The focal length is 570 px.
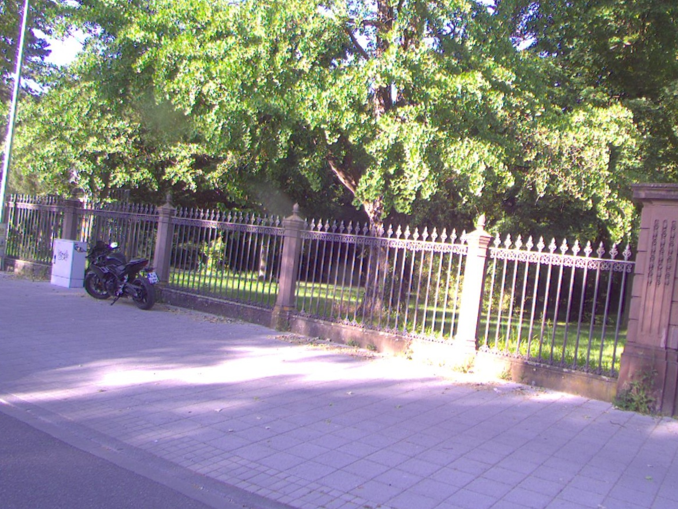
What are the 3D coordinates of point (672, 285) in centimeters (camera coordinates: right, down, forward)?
(405, 35, 648)

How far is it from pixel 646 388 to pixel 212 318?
25.1 feet

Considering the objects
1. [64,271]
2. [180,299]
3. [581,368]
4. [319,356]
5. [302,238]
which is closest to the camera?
[581,368]

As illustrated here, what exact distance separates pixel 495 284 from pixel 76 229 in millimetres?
11189

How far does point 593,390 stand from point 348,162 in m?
7.23

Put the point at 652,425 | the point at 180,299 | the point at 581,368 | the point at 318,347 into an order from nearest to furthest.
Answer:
the point at 652,425
the point at 581,368
the point at 318,347
the point at 180,299

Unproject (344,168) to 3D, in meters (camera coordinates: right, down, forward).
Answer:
(0.17, -1.89, 13.29)

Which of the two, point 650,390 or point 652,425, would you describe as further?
point 650,390

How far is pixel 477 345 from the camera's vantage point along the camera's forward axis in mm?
8163

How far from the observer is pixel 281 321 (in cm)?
1033

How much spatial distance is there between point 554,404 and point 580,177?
4799 mm

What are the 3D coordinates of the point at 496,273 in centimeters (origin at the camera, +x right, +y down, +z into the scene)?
(232, 27, 816)

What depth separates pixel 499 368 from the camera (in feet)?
25.8

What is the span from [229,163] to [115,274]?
624 centimetres

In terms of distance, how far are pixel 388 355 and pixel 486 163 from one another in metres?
3.29

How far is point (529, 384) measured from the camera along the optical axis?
753cm

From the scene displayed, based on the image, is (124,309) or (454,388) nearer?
(454,388)

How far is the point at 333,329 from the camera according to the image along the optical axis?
9.75 metres

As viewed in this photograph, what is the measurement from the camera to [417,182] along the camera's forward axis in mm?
9030

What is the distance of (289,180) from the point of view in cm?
3052

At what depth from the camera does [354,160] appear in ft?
37.7

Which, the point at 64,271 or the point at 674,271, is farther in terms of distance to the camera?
the point at 64,271

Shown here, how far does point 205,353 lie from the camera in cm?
826
